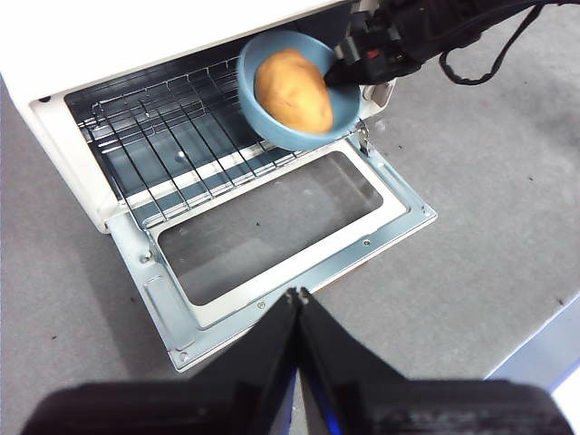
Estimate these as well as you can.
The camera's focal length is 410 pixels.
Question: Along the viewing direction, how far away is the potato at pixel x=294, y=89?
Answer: The depth is 15.3 inches.

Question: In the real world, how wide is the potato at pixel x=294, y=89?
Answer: Just about 3.6 inches.

